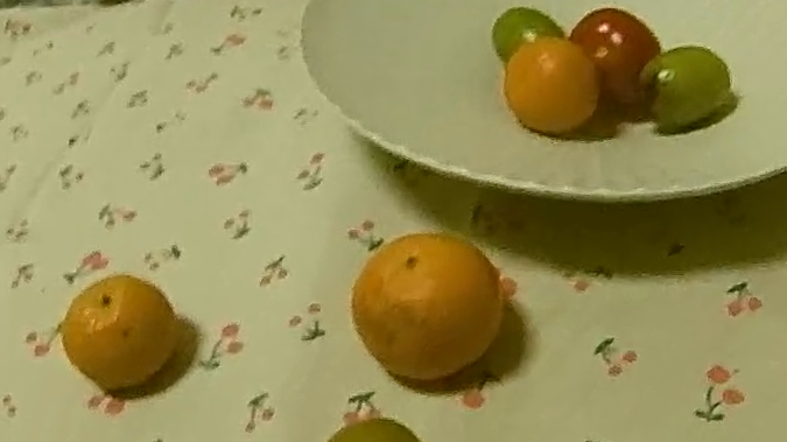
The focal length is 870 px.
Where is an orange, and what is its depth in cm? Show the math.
Pixel: (428, 294)
Endpoints: (360, 338), (496, 270)
Size in the image = sqrt((496 - 360)^2 + (338 - 270)^2) = 152 px
Physical size: about 4.1 cm
Distance from the camera = focal length * physical size / size in the image = 870 * 4.1 / 152 = 23.5 cm
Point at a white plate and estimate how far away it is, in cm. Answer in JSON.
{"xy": [395, 26], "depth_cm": 32.1}
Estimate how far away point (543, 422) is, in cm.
22.2
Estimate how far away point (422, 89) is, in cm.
30.1
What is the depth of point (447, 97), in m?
0.301
